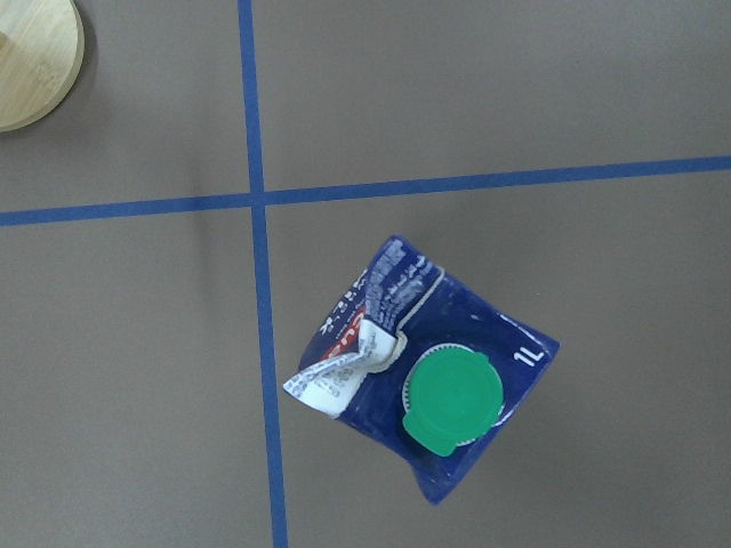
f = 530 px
- Could you tell me the width of the green cap @ (455, 385) (cm)? Roughly is fine.
- 4 cm
